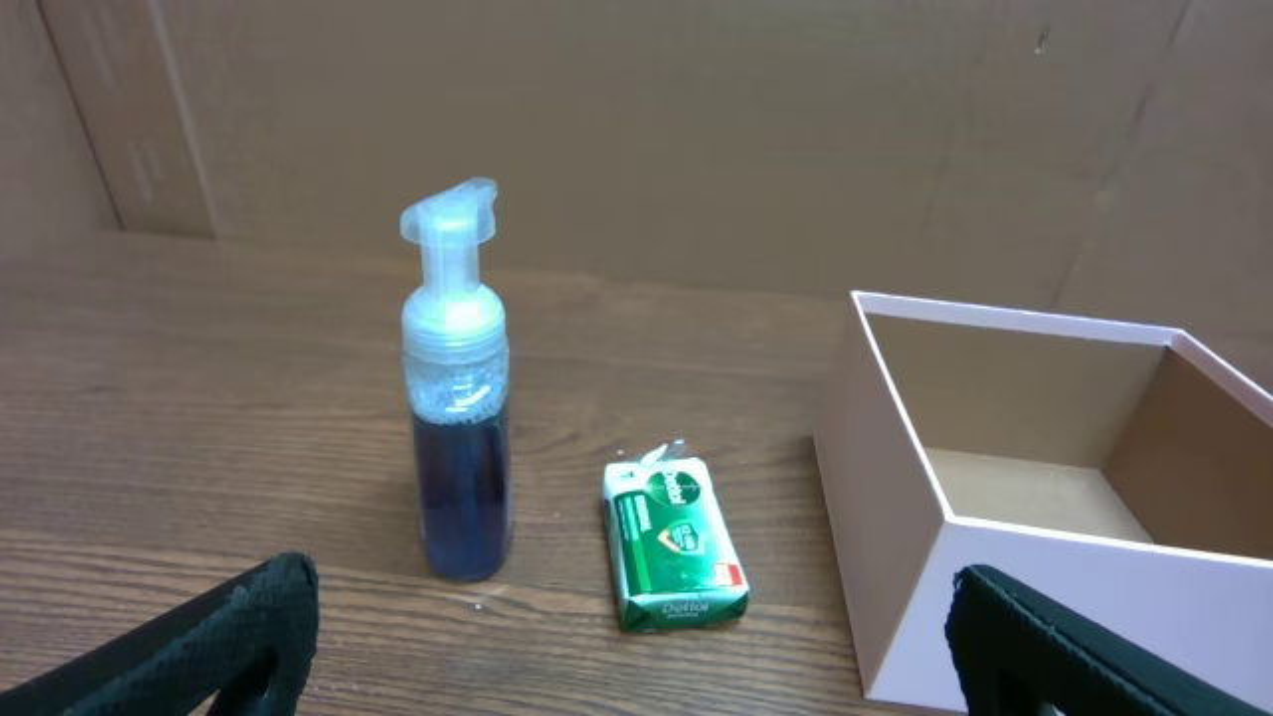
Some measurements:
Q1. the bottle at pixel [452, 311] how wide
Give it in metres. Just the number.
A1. 0.040

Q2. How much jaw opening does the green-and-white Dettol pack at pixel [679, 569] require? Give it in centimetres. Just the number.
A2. 5.4

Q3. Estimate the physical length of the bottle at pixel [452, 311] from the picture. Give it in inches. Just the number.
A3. 6.8

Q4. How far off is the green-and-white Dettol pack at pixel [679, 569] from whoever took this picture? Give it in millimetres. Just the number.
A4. 283

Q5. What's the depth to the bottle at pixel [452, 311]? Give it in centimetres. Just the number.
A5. 25.5

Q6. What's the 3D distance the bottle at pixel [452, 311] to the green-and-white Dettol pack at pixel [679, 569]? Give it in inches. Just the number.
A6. 5.8

